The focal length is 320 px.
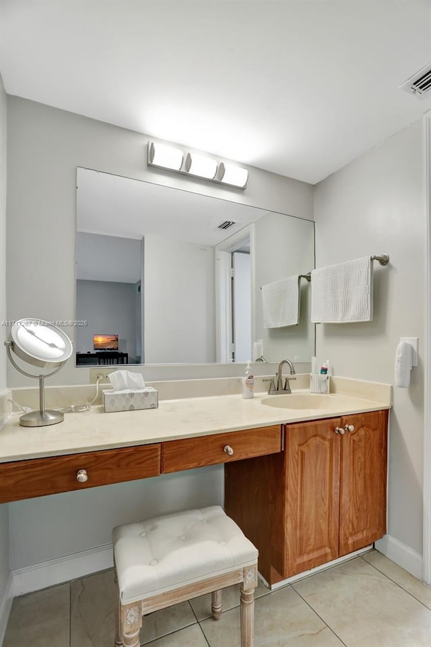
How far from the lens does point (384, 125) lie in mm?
1640

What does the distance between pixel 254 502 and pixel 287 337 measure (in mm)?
1010

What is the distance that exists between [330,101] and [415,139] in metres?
0.49

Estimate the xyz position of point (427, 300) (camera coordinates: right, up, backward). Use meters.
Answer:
(1.00, 0.11, -1.51)

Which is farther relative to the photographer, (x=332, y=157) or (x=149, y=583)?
(x=332, y=157)

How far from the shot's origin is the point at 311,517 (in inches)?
56.7

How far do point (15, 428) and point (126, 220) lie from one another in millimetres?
1096

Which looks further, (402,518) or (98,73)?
(402,518)

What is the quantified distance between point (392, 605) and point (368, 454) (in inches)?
23.5

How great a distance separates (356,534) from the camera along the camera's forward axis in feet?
5.20

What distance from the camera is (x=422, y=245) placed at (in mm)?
1553

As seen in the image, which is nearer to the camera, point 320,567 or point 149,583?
point 149,583

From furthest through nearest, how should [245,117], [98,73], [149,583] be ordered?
1. [245,117]
2. [98,73]
3. [149,583]

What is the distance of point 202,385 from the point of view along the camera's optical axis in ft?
5.96

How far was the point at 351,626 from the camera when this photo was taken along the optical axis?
1280mm

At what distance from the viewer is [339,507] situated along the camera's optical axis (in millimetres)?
1521

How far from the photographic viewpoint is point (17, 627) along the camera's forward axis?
4.12 feet

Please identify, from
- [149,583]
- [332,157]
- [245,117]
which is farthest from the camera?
[332,157]

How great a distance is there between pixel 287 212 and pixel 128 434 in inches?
67.4

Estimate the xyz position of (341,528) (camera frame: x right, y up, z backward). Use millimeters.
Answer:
(601, -973, -1532)

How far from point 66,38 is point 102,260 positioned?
0.85 metres

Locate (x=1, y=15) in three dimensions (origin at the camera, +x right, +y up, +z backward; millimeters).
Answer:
(-721, 1036, -1083)

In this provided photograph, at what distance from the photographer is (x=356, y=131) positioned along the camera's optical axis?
5.56ft
